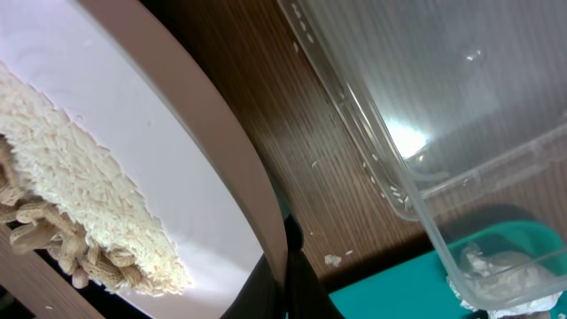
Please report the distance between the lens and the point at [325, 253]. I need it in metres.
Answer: Roughly 0.264 metres from the viewpoint.
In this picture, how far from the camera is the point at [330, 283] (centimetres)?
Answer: Its depth is about 27.6 centimetres.
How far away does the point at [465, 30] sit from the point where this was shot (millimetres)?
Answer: Roughly 199 millimetres from the viewpoint.
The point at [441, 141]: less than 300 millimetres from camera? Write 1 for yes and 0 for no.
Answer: 1
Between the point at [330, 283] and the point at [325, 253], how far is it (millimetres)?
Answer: 36 millimetres
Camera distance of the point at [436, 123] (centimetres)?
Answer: Approximately 22.0 centimetres.
